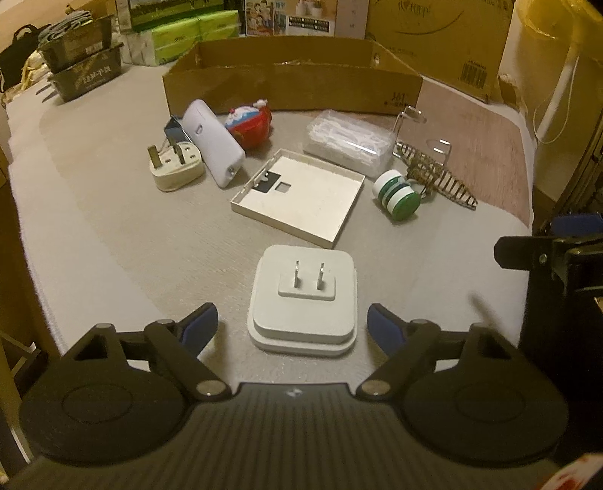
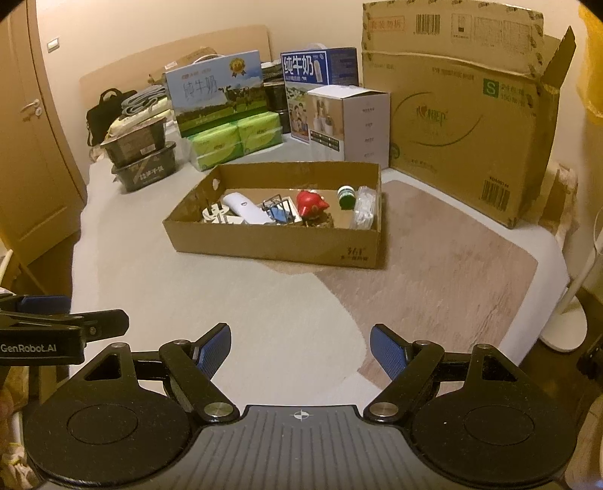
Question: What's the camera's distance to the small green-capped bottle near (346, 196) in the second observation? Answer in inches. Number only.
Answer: 18.9

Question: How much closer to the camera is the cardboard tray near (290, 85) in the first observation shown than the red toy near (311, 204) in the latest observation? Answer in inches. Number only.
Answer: 5.7

